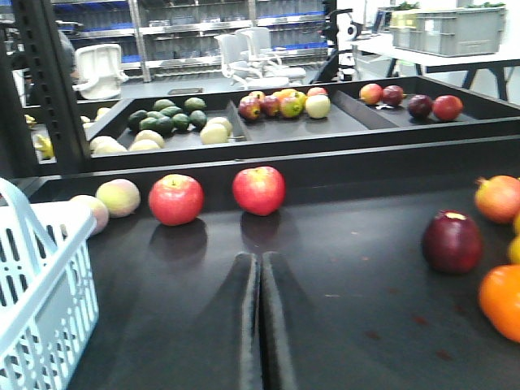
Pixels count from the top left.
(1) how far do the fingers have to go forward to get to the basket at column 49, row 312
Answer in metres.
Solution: around 0.213 m
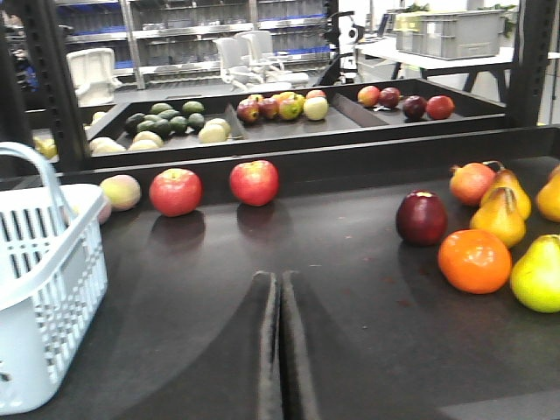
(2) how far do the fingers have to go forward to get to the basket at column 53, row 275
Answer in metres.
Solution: around 0.285 m
